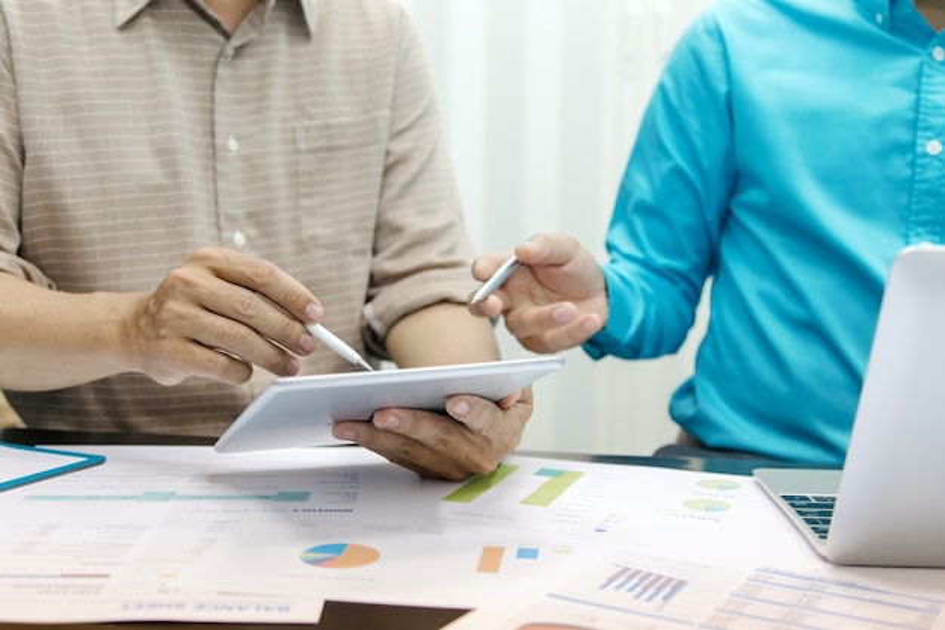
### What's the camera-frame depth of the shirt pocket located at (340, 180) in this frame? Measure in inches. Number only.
55.3

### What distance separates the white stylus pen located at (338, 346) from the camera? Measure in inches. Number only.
41.3

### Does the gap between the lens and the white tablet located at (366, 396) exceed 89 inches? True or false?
false

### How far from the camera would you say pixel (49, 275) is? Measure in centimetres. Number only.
133.4

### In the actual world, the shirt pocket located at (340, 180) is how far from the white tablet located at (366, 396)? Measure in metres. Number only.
0.501

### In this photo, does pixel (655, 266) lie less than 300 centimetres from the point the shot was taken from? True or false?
true

